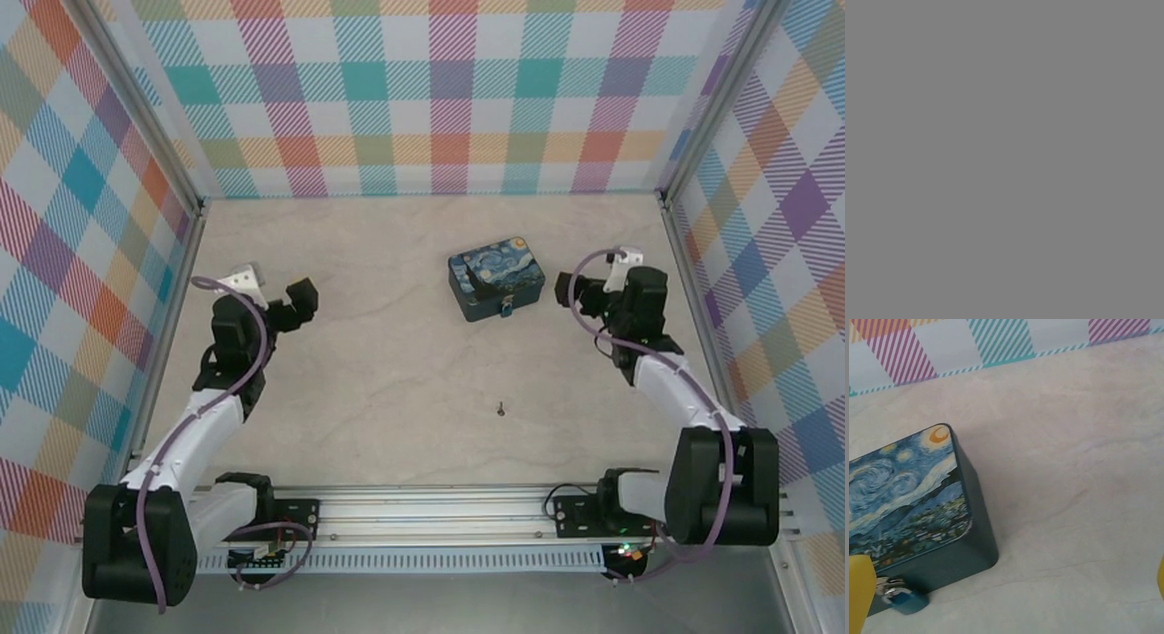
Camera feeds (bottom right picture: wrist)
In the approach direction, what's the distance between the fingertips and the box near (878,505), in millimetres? ~129 mm.
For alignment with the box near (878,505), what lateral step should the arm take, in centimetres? Left by 11.4 cm.
